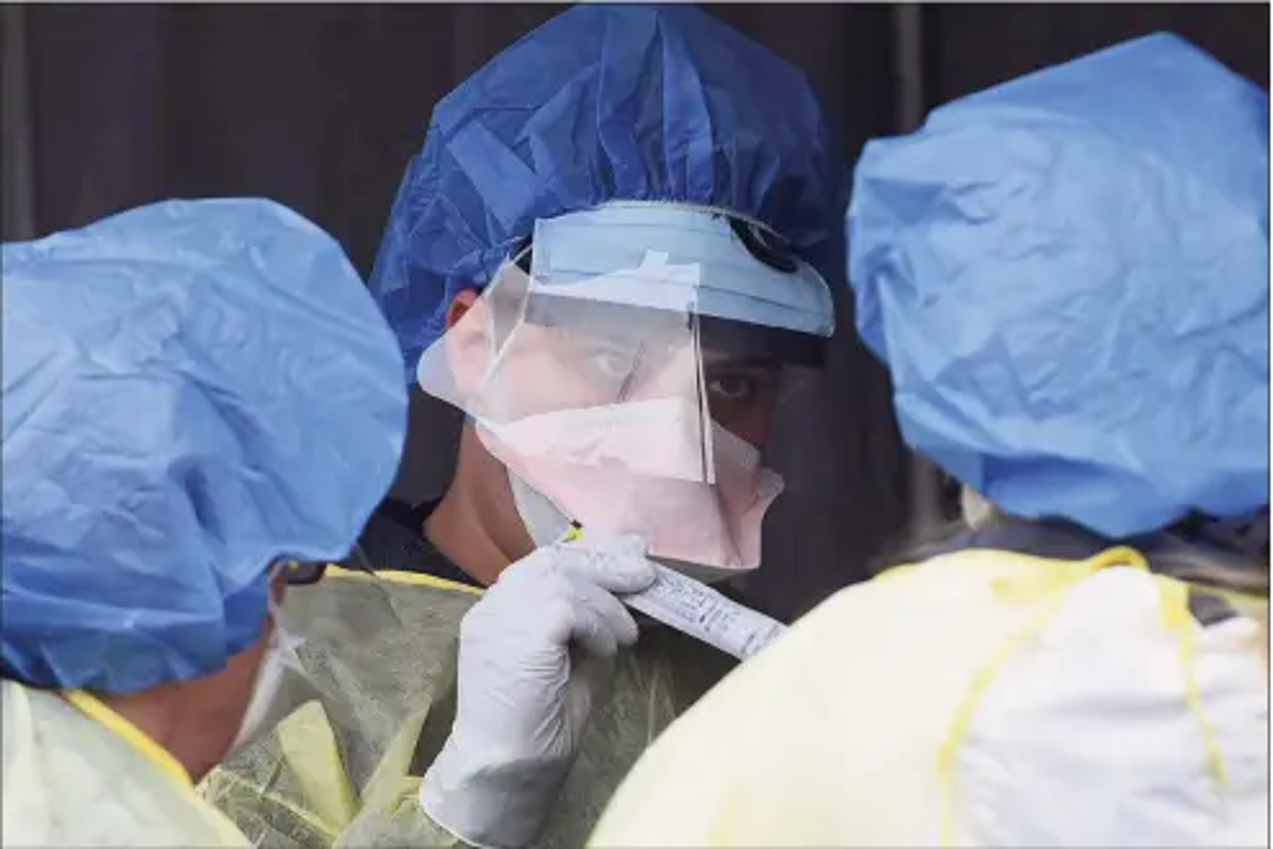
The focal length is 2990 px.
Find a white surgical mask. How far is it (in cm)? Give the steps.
Position in the image: (639, 497)
Opposite edges: (484, 441), (759, 520)
Size in pixels = sqrt((759 - 484)^2 + (520 - 441)^2) = 286 px
Real size ≈ 14.6 cm
Depth = focal length * real size / size in pixels = 2990 * 14.6 / 286 = 152.6 cm
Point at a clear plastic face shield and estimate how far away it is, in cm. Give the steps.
Position in the image: (639, 376)
Opposite edges: (417, 371), (803, 382)
Size in pixels = sqrt((803 - 417)^2 + (382 - 371)^2) = 386 px
Real size ≈ 19.9 cm
Depth = focal length * real size / size in pixels = 2990 * 19.9 / 386 = 154.1 cm
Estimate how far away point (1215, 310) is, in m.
1.160
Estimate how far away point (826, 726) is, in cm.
116.3
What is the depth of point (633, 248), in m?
1.550
